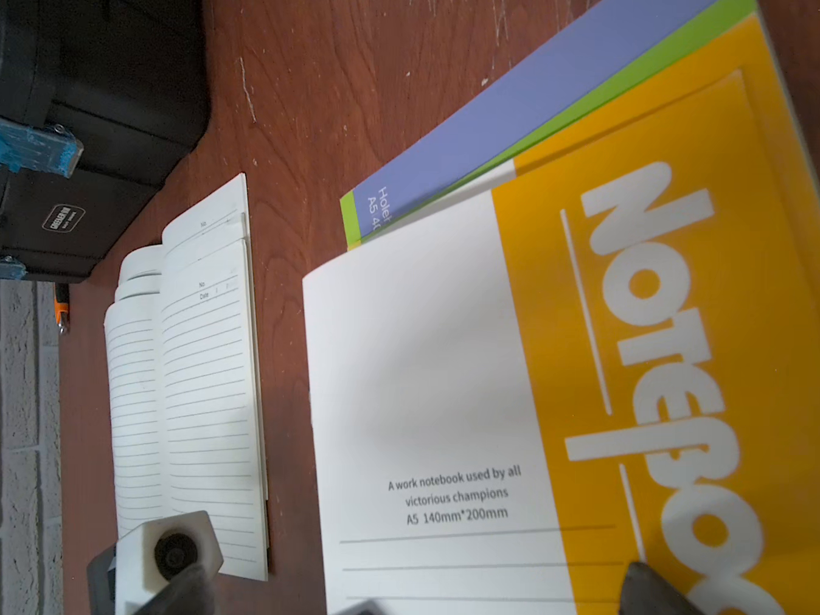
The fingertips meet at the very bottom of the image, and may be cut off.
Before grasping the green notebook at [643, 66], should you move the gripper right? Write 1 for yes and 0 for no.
1
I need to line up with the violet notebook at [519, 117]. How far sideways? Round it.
Right 3 centimetres
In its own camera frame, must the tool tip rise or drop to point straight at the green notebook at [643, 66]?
Up
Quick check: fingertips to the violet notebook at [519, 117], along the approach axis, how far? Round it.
10 centimetres
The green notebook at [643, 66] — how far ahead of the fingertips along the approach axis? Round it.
8 centimetres
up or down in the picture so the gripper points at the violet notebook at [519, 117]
Up
